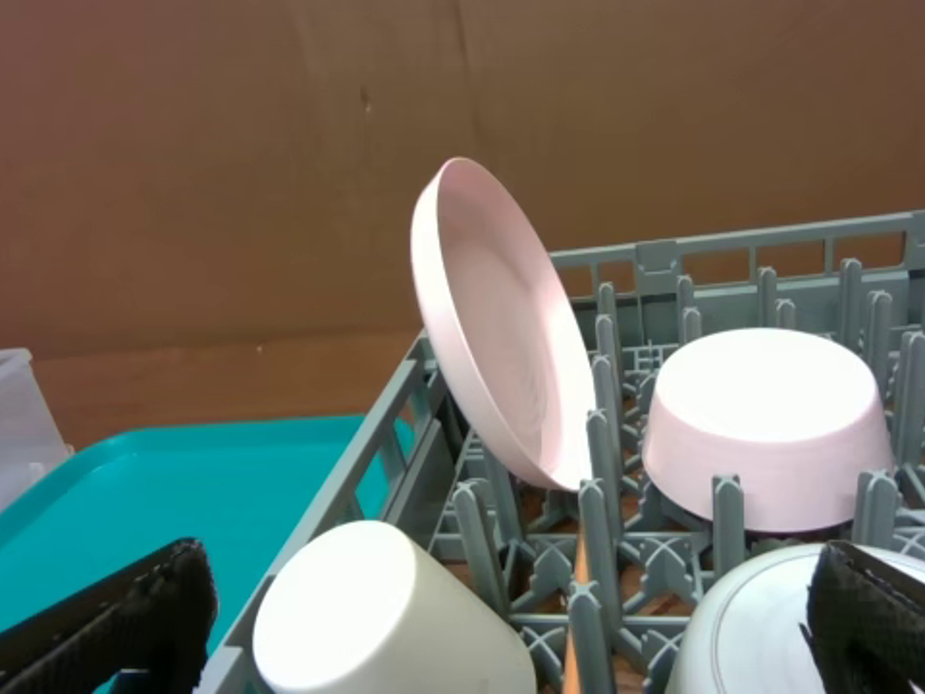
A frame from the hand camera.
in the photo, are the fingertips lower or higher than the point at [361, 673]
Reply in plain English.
The fingertips are higher in the photo.
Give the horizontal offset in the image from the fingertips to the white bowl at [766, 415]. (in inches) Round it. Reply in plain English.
The TCP must translate sideways to align with the white bowl at [766, 415], by 4 inches right.
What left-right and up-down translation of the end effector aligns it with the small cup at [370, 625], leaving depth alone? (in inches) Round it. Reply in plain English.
To face the small cup at [370, 625] head-on, the hand should translate 2 inches left and 3 inches down.
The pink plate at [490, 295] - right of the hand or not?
Nope.
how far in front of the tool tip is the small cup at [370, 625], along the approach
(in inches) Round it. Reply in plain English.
The small cup at [370, 625] lies ahead of the gripper tips, along the gripper axis, by 2 inches.
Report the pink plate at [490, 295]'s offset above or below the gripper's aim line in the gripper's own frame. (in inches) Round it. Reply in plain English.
The gripper's vertical error to the pink plate at [490, 295], expressed in its own frame, is 2 inches down.
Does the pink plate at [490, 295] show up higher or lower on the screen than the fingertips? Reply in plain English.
The pink plate at [490, 295] is higher in the picture.
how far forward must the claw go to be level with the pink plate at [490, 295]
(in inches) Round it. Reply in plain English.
Counting only the direction the gripper points, the pink plate at [490, 295] is ahead of the jaw tips by 10 inches.
